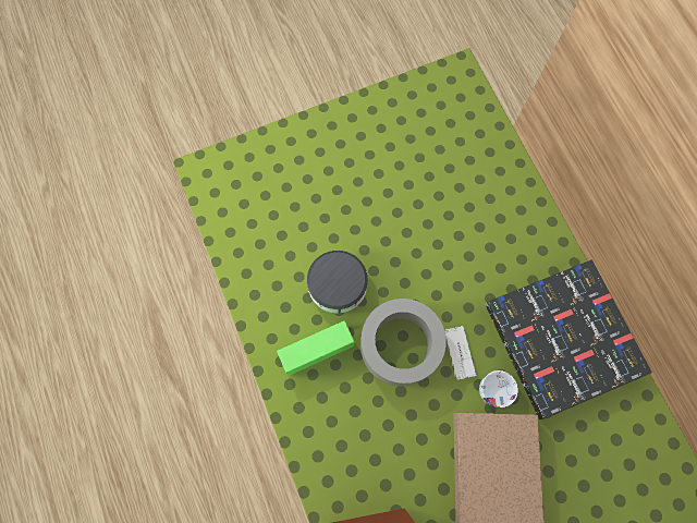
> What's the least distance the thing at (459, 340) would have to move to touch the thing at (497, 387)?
1 centimeter.
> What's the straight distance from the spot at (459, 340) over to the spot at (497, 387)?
8 centimeters.
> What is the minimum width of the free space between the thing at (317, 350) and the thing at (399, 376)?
1 centimeter.
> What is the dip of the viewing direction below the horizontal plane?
74°.
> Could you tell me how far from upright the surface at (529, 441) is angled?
90°.
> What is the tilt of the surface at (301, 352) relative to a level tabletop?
0°.
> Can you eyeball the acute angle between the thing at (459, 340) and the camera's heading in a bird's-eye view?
11°.
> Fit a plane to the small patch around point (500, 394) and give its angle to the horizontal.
0°.
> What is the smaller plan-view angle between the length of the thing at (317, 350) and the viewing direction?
66°.
